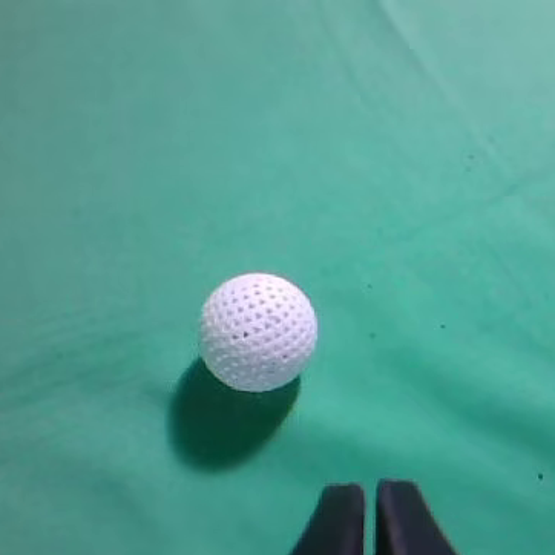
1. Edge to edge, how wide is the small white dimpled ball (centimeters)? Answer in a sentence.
The estimated width of the small white dimpled ball is 3.7 centimetres.
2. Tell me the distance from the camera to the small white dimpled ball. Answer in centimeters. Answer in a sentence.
The camera is separated from the small white dimpled ball by 23.6 centimetres.
